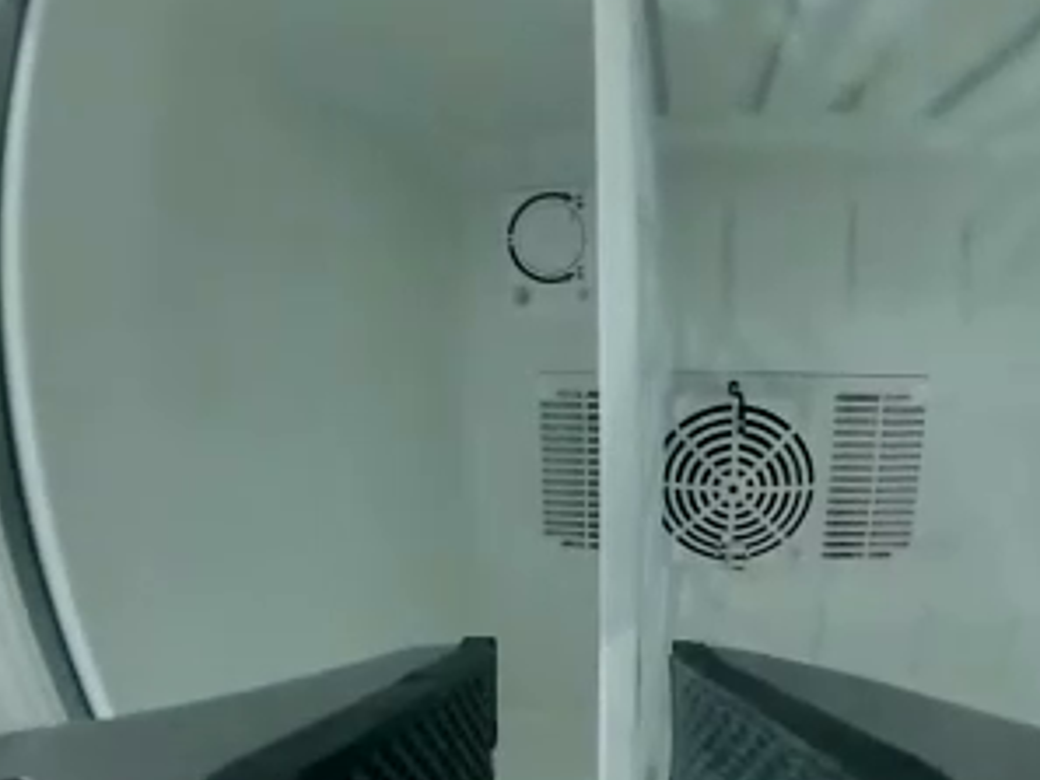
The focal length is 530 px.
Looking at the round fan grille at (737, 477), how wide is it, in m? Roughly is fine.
0.08 metres

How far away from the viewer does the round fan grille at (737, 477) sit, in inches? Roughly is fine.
10 inches

